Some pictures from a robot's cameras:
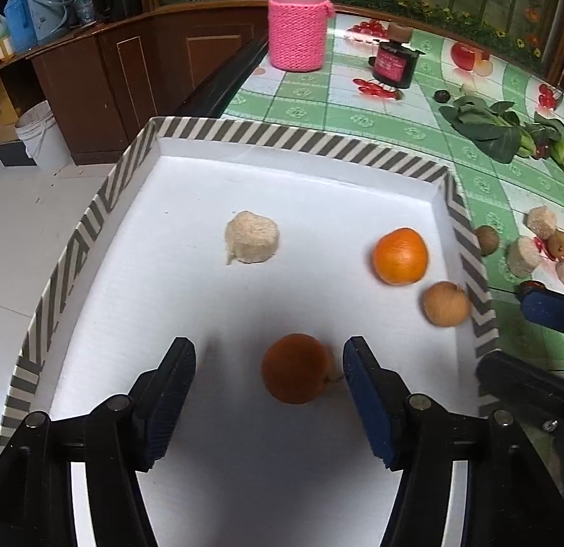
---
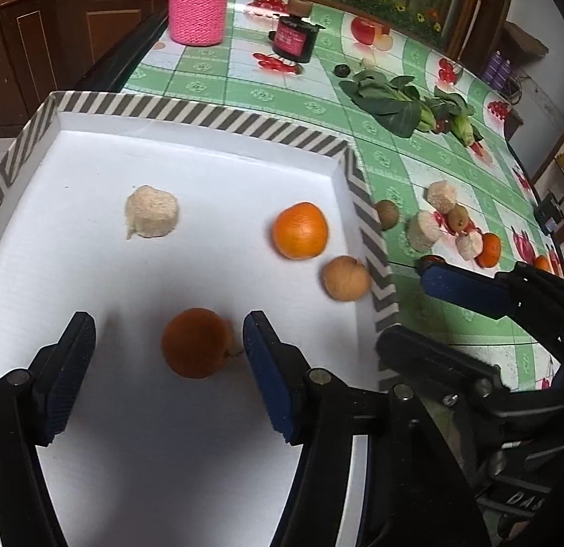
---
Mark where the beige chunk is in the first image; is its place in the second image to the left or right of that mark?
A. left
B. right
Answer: A
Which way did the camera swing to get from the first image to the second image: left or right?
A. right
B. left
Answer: A
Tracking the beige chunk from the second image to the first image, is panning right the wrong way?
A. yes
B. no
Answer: B
